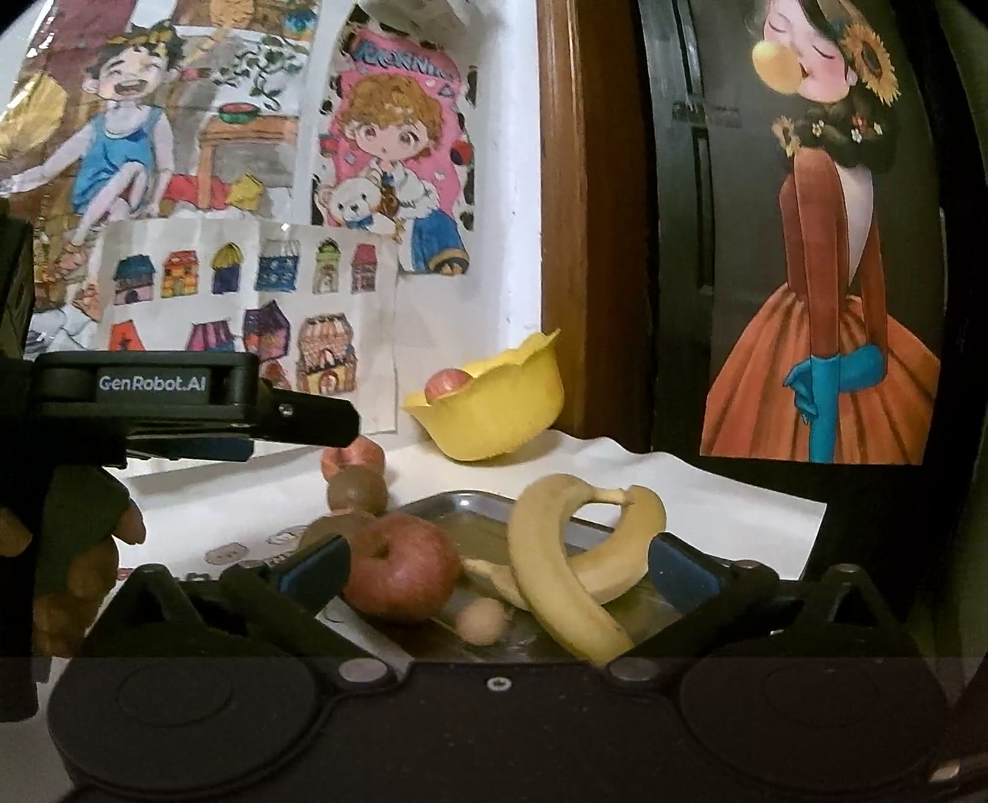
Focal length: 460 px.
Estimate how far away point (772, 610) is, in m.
0.07
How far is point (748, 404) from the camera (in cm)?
78.4
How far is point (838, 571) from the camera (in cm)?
7.3
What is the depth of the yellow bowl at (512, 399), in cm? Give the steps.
Physical size ≈ 16.5 cm
Edge pixels: (429, 435), (559, 376)
Apparent size = √((559 − 429)² + (435 − 376)²) = 143 px
Depth = focal length × physical size ÷ apparent size = 460 × 16.5 ÷ 143 = 53.1 cm
